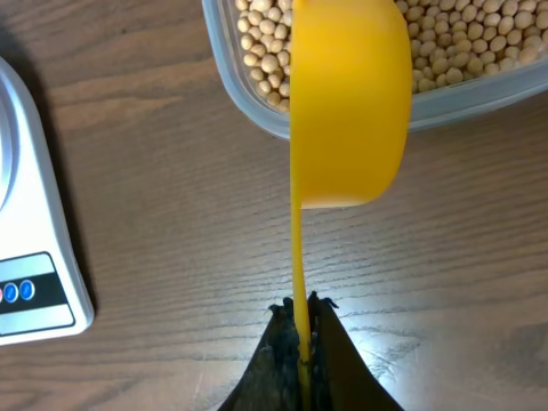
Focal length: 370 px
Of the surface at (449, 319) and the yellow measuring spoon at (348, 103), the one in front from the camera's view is the yellow measuring spoon at (348, 103).
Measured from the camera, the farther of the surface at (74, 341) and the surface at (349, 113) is the surface at (74, 341).
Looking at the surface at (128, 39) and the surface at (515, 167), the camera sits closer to the surface at (515, 167).
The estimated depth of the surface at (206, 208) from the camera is 24cm.
